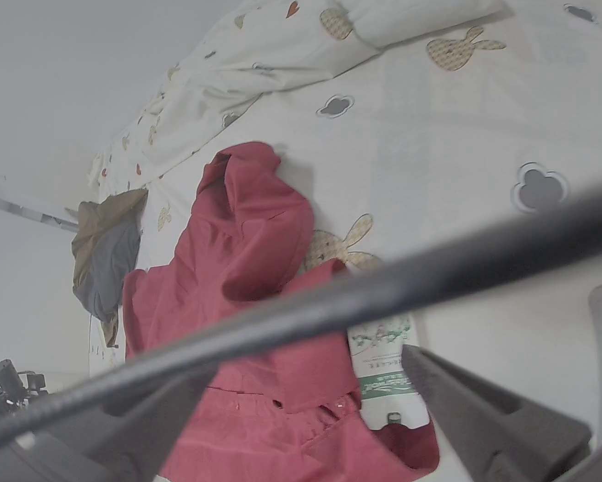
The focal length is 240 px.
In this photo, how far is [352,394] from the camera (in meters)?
0.145

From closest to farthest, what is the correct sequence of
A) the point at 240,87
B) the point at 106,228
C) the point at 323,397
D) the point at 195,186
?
the point at 323,397 < the point at 240,87 < the point at 195,186 < the point at 106,228

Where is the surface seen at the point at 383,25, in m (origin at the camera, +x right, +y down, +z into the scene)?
(0.092, -0.244, 0.202)

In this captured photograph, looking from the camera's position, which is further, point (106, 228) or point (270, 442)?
point (106, 228)

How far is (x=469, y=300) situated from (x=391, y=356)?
69 mm

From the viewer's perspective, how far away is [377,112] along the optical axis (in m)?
0.228

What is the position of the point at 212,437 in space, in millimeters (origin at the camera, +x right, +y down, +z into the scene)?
(-110, 239, 232)

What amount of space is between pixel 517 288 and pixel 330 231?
0.543ft

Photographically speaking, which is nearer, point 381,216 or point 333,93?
point 381,216

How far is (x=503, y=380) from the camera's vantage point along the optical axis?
0.382 feet

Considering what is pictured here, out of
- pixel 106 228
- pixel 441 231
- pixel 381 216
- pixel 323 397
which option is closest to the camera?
pixel 323 397

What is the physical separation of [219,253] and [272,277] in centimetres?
9.2

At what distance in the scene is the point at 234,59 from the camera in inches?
13.37

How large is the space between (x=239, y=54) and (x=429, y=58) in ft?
0.998

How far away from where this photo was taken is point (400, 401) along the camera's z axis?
5.56 inches

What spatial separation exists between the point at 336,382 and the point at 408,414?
0.187ft

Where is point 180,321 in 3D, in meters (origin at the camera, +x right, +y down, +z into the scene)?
(-0.196, 0.131, 0.356)

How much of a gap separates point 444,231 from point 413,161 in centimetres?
7.1

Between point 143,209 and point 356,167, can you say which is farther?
point 143,209

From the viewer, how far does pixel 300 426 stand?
17.4cm

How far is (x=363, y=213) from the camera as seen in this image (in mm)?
215

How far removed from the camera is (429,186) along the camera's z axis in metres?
0.182

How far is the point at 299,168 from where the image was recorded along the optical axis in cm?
27.7
